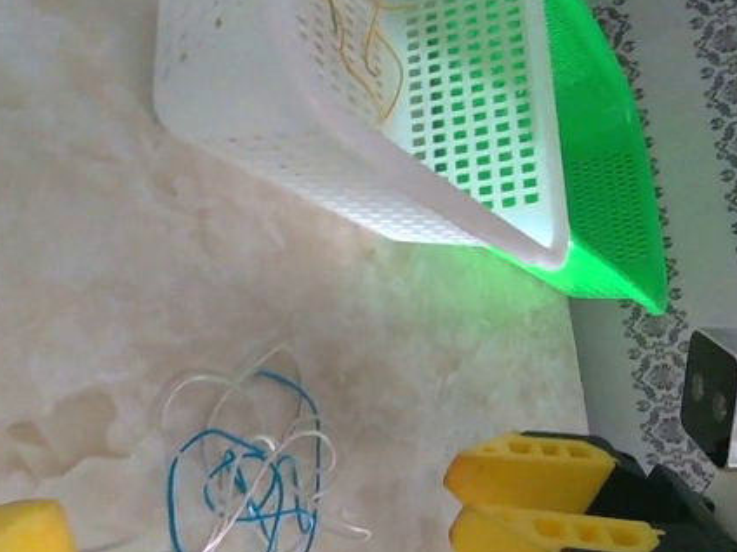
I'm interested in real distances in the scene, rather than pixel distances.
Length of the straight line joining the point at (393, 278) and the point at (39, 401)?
About 9.6 inches.
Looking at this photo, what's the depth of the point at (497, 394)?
I'd estimate 21.1 inches.
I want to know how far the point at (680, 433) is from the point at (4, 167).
About 28.0 inches apart.
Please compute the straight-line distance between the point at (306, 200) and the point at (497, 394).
9.8 inches or so.
